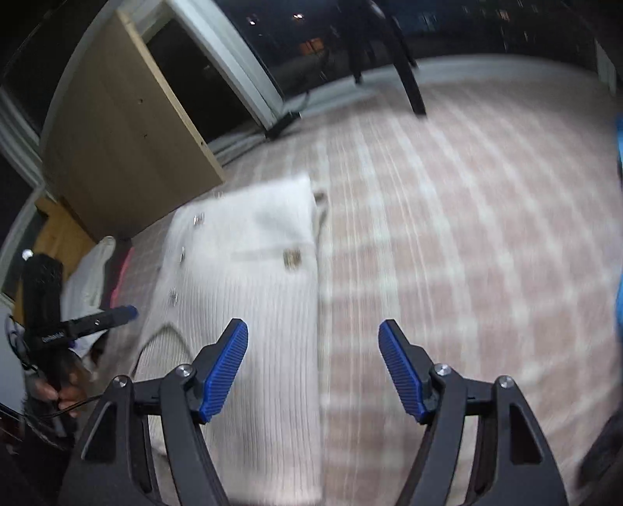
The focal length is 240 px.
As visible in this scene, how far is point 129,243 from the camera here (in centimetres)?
44.3

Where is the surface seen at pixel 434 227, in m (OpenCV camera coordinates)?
(0.086, -0.023, 0.152)

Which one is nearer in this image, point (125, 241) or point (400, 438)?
point (400, 438)

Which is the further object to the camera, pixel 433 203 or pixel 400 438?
pixel 433 203

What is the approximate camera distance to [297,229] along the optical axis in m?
0.174

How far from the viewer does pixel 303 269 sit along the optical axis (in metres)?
0.164

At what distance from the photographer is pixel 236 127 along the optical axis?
1.388 feet

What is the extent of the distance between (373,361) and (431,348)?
34mm

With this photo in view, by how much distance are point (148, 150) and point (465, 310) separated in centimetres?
48.1

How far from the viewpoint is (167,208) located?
407mm

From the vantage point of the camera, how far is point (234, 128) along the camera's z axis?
42.6 centimetres

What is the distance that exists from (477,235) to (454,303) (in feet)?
0.169

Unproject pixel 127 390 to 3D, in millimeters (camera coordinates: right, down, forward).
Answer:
(-64, 45, 56)

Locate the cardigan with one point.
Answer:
(249, 296)

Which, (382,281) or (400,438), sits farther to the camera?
(382,281)

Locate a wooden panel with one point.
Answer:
[117, 136]

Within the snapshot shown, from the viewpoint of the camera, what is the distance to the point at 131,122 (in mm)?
275

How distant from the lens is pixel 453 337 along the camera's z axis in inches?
4.47

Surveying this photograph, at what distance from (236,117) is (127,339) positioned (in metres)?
0.446
